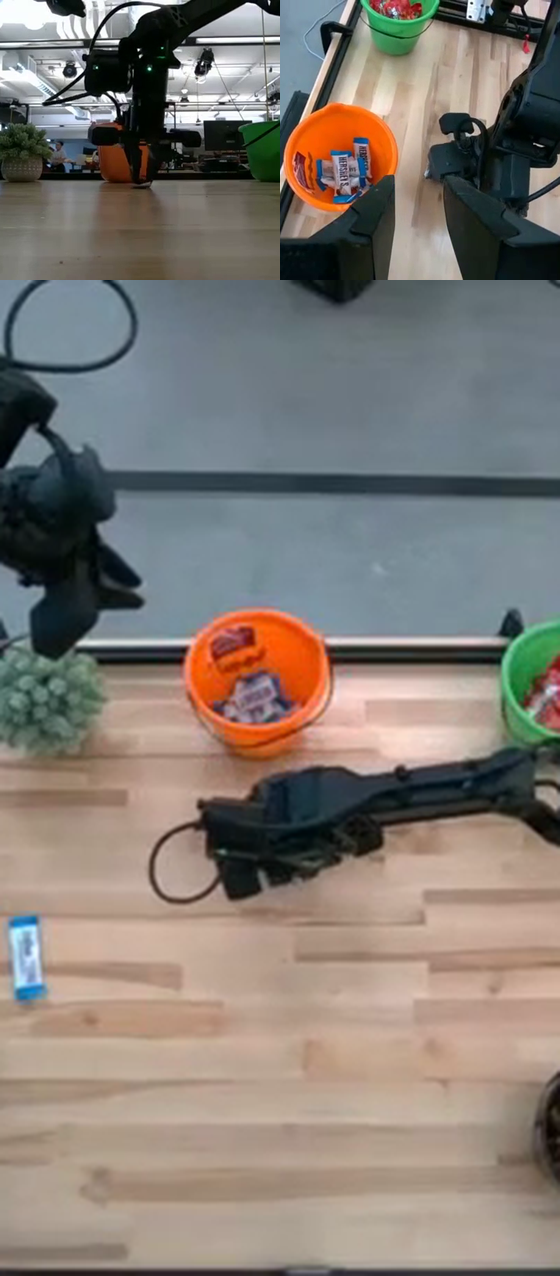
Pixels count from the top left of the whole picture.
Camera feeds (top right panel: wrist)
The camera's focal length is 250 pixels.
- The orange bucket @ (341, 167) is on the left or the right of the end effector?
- left
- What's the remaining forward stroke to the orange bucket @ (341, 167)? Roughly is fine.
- 30 centimeters
